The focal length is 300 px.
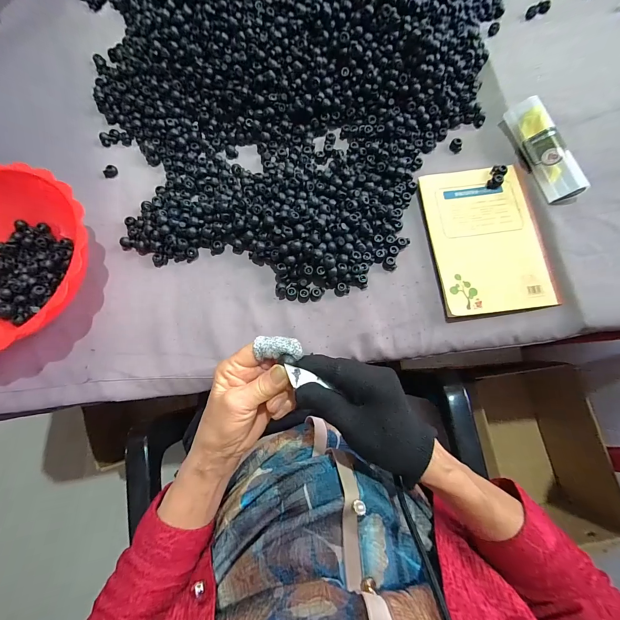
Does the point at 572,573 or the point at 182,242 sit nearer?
the point at 572,573

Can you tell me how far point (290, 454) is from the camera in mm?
324

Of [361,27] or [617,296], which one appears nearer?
[617,296]

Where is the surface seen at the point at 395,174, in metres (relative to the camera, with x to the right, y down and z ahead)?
(0.122, -0.194, 0.425)

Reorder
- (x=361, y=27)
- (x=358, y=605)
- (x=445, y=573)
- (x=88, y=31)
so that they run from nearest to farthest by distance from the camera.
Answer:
(x=358, y=605)
(x=445, y=573)
(x=361, y=27)
(x=88, y=31)

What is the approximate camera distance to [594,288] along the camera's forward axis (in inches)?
15.14

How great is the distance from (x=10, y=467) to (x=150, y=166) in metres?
1.104

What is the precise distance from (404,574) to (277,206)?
16.26 inches

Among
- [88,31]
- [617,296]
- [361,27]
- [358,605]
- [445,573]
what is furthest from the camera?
[88,31]

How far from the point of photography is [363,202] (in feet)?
1.326

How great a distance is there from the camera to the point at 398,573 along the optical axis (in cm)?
24.6

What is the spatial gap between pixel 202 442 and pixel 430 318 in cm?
30.2

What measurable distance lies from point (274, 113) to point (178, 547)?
538 millimetres

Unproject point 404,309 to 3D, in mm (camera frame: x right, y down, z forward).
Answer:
(125, 0, 394)

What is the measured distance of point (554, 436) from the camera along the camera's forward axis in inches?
29.76

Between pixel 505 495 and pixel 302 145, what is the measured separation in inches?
19.53

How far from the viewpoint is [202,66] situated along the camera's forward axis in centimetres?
45.4

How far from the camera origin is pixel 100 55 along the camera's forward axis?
20.27 inches

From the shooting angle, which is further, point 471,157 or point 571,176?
point 471,157

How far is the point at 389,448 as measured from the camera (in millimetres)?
230

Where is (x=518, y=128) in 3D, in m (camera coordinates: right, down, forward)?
(0.298, -0.259, 0.427)

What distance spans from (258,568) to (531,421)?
2.875 ft

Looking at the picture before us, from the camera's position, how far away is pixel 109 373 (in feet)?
1.250
